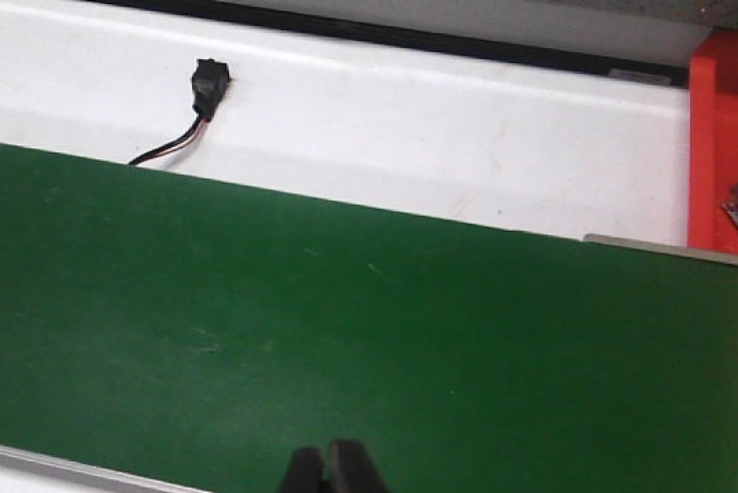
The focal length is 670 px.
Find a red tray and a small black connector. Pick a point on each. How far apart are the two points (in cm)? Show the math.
Red tray: at (727, 72), depth ~ 41.5 cm
Small black connector: at (211, 78), depth ~ 43.9 cm
Difference in the image plane ~ 31.8 cm
Depth difference = 43.9 - 41.5 = 2.4 cm
Straight-line distance = sqrt(difference in the image plane**2 + depth difference**2) = sqrt(31.8**2 + 2.4**2) = 31.9 cm
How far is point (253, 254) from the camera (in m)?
0.32
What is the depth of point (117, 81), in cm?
45.9
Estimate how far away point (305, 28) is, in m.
0.47
